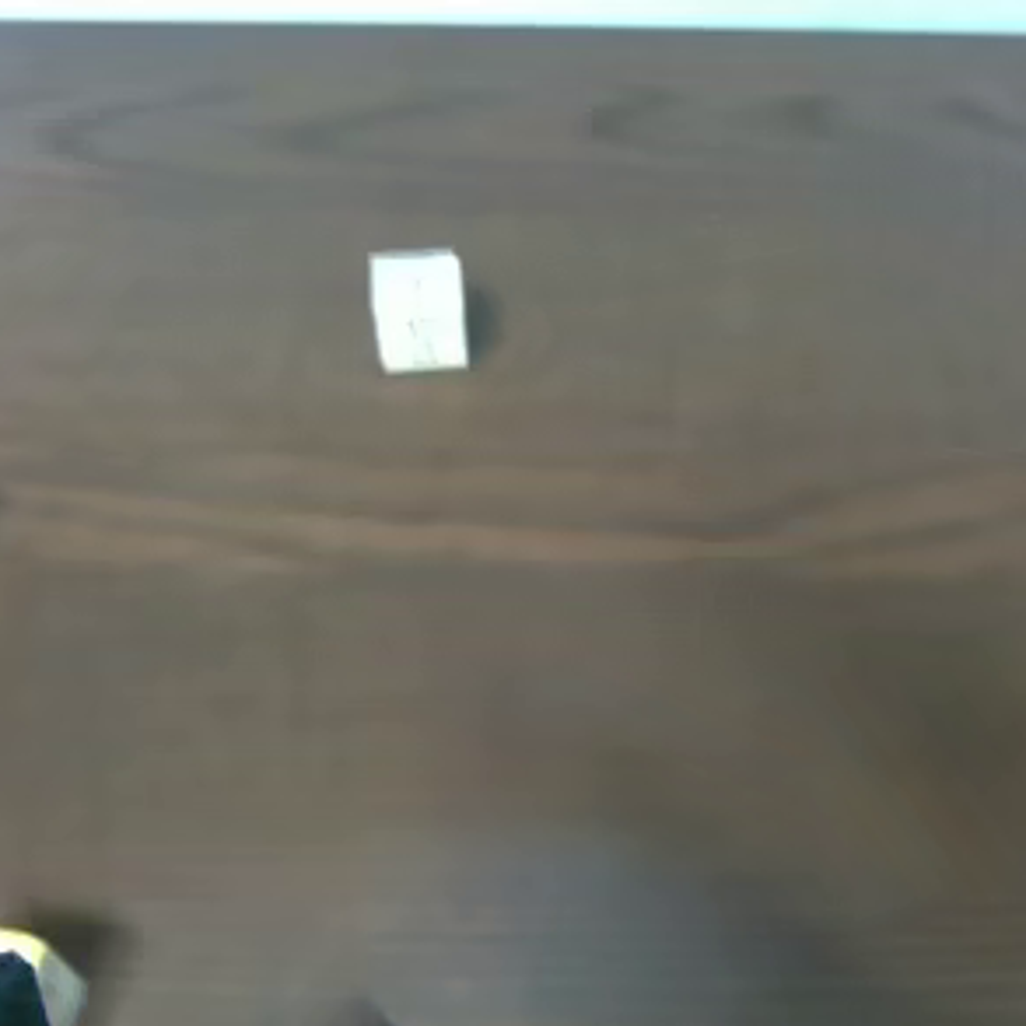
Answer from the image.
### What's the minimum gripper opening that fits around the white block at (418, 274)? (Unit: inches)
1.2 inches.

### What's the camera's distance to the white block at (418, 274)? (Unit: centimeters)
39.6 centimeters.

